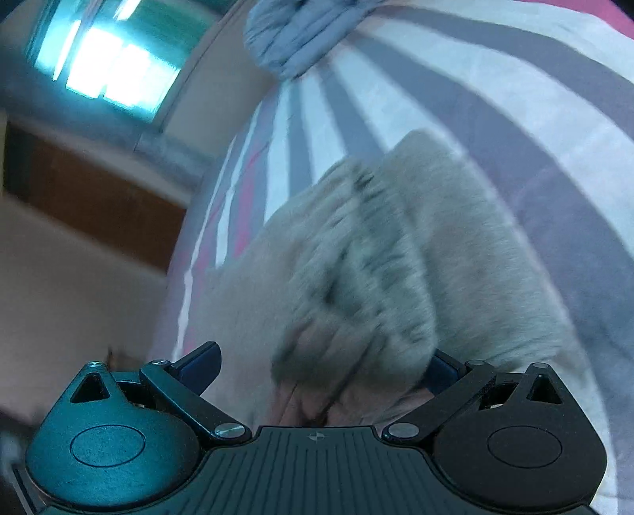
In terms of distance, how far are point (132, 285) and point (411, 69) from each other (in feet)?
8.309

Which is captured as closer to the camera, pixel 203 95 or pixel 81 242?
pixel 203 95

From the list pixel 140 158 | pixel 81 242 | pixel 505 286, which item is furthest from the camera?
pixel 81 242

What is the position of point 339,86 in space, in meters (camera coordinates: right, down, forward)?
(0.026, -0.314, 0.429)

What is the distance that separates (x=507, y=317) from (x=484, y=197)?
80mm

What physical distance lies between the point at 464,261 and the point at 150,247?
2495 millimetres

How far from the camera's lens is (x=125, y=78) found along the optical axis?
1.192 meters

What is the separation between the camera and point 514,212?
147mm

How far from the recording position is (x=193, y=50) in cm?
114.4

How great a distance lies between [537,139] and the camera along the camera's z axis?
144mm

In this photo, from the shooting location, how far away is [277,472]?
0.044 metres

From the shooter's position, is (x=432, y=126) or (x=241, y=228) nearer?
(x=432, y=126)

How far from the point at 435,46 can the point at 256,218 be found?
37.2cm

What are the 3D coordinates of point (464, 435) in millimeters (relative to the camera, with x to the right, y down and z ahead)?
(30, 35, 51)

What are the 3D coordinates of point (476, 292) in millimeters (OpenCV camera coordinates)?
(85, 11, 150)

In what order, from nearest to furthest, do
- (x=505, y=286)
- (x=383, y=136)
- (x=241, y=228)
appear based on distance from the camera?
(x=505, y=286) < (x=383, y=136) < (x=241, y=228)

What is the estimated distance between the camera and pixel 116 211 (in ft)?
5.885

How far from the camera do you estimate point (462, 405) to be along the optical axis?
64 mm

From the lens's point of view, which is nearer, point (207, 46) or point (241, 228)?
point (241, 228)

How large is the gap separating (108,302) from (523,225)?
2.525m

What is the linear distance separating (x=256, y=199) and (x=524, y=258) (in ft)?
1.494

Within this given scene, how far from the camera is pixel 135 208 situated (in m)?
1.820

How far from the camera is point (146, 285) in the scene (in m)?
2.205
